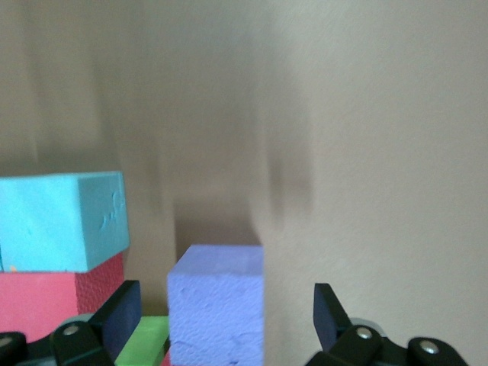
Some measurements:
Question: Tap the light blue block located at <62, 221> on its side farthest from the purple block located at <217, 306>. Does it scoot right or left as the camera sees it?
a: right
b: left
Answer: a

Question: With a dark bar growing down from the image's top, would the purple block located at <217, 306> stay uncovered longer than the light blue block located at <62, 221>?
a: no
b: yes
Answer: b

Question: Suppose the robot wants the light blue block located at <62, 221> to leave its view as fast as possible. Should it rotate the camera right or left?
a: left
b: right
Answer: b

